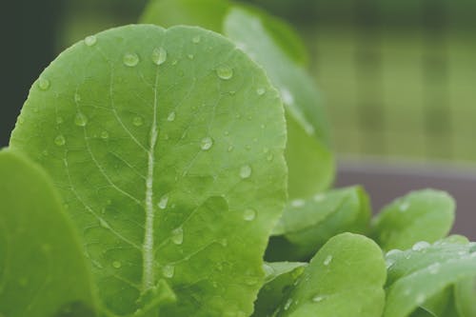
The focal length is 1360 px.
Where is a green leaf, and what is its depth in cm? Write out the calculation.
Position in the image: (296, 105)
Edges: (243, 9), (327, 187)
Apparent size = √((327 - 243)² + (187 - 9)²) = 197 px
True size ≈ 8.0 cm
Depth = focal length × true size / apparent size = 1360 × 8.0 / 197 = 55.2 cm
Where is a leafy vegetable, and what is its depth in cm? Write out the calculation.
Position in the image: (318, 223)
Edges: (267, 249), (367, 197)
Apparent size = √((367 - 267)² + (249 - 197)²) = 113 px
True size ≈ 4.2 cm
Depth = focal length × true size / apparent size = 1360 × 4.2 / 113 = 50.5 cm
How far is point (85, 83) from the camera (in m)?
0.412
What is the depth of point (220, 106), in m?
0.412
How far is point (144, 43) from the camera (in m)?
0.416
